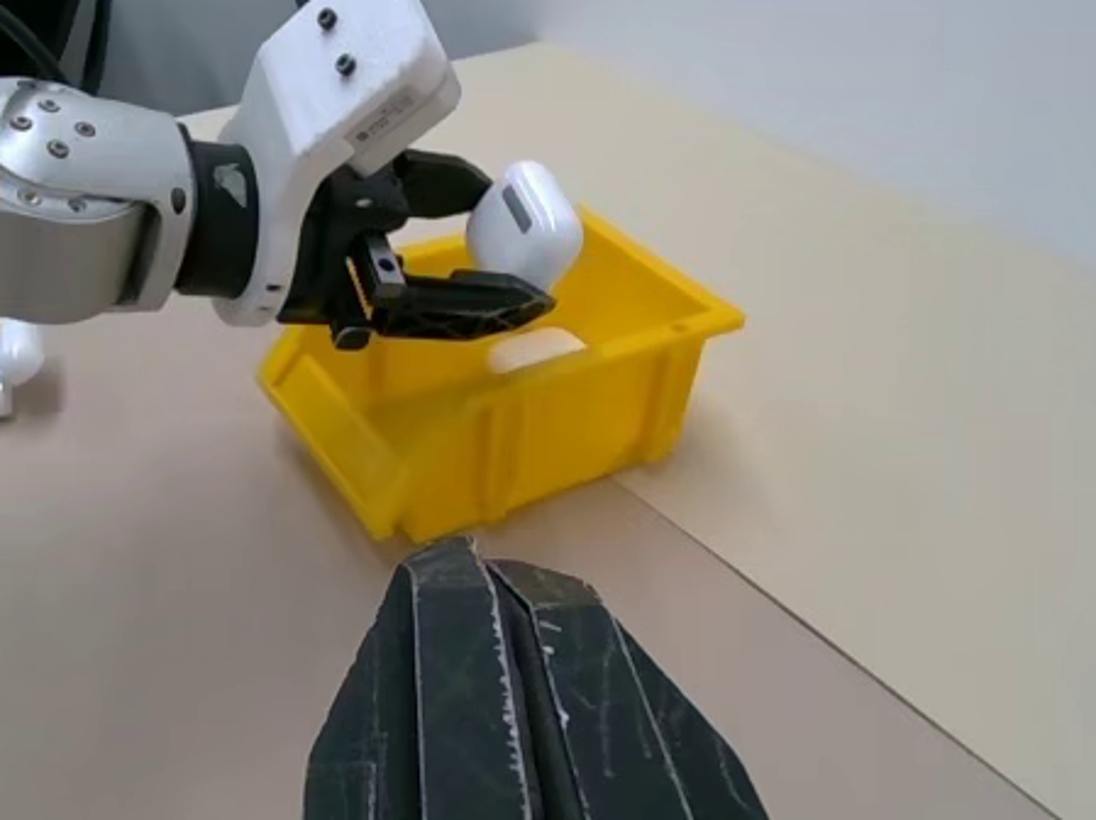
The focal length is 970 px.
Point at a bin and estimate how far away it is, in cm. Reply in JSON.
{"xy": [486, 408], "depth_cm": 34.0}
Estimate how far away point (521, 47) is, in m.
0.854
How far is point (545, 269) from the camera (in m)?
0.351
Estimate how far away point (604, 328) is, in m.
0.439
